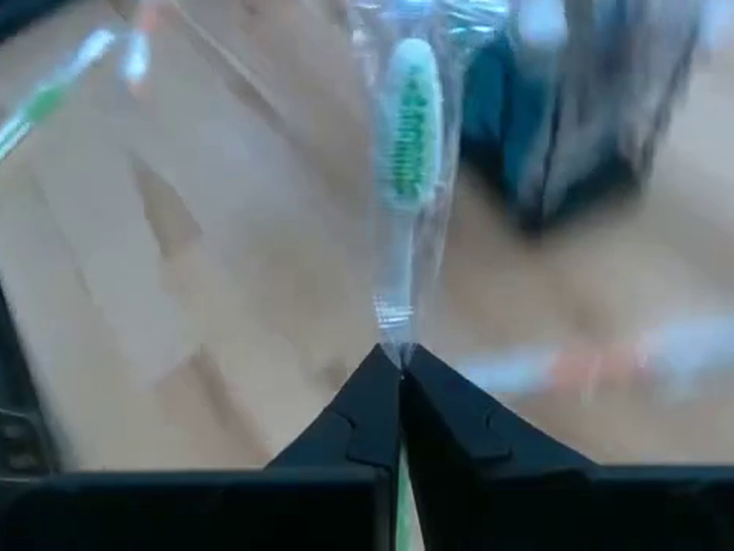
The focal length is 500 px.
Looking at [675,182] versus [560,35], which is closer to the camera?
[560,35]

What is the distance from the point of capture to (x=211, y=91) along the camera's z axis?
38.7 cm

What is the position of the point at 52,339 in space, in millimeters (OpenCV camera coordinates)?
(-198, 40, 304)

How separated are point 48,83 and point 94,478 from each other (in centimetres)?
50.7

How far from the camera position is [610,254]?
27.1cm

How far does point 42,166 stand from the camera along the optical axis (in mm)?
379

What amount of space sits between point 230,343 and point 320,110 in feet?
0.59

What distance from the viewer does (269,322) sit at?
0.935 ft

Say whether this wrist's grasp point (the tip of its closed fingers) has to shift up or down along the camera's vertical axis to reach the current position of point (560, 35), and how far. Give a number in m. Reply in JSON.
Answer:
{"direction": "up", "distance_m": 0.120}

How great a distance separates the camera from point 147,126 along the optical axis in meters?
0.38

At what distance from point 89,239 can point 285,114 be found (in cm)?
16.4

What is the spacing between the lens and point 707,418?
227 mm

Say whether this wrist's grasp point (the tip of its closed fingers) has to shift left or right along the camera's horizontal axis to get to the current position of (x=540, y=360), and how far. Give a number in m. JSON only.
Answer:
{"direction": "right", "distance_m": 0.079}

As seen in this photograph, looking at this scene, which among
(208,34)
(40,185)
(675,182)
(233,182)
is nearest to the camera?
(675,182)

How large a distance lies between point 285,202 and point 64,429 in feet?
0.61

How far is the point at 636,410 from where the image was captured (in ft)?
0.77

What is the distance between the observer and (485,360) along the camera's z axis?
25.5 cm

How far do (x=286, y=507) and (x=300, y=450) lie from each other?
0.03 metres

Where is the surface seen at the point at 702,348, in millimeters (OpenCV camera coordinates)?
(163, 35, 241)

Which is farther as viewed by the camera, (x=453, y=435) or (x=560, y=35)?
(x=560, y=35)

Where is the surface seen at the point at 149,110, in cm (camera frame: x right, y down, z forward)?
(-17.4, -13.1, 38.8)

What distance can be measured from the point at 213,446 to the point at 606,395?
7.83 inches

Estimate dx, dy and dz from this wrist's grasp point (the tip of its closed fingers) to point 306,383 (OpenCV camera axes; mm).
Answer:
(-41, 40, 156)

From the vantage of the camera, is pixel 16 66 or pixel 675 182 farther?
pixel 16 66

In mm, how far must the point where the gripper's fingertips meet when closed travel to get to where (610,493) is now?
75

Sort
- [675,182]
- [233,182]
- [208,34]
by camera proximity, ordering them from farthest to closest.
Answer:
[208,34]
[233,182]
[675,182]

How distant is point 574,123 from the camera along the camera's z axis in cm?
23.8
